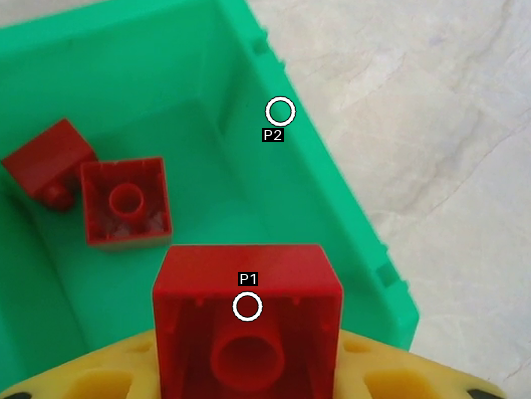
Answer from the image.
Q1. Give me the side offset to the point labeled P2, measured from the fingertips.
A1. right: 1.2 cm

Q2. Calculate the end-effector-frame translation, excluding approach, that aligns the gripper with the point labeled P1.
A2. left: 0.0 cm and up: 2.7 cm

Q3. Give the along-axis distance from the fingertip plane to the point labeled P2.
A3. 6.7 cm

